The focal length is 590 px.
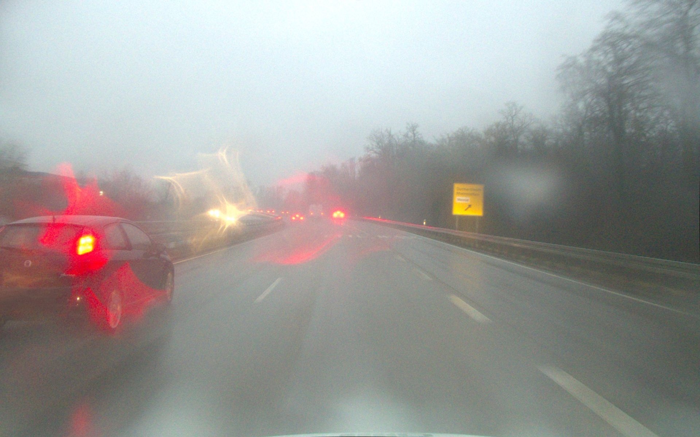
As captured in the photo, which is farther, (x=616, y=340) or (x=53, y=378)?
(x=616, y=340)

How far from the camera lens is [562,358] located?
6.55 meters

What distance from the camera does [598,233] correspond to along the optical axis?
84.1 ft

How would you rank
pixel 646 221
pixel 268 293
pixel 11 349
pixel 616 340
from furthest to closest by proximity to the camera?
1. pixel 646 221
2. pixel 268 293
3. pixel 616 340
4. pixel 11 349

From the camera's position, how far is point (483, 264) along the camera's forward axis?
43.5 meters

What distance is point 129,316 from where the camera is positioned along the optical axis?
7.90 metres

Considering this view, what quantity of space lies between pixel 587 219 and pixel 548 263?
7.31m

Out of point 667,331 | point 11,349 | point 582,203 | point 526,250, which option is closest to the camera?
point 11,349

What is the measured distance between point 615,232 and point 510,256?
20179 millimetres

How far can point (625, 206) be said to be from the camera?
73.8 ft

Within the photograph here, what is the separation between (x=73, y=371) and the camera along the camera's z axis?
5.61 meters

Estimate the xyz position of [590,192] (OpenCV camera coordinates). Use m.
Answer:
(11.29, -1.03, 28.27)

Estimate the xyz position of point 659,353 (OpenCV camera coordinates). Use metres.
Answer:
(3.53, 1.54, 6.84)

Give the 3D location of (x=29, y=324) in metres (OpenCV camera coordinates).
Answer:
(-3.05, 0.98, 5.50)

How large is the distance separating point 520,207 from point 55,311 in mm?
39394

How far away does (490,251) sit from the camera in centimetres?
4338

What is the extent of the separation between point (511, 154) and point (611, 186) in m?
13.5

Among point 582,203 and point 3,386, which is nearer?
point 3,386

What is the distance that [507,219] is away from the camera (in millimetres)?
43163

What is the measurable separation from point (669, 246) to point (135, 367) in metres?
18.4

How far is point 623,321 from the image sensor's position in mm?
9155

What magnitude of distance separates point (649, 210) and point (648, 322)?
14378 mm

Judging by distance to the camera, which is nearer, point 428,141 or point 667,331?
point 667,331
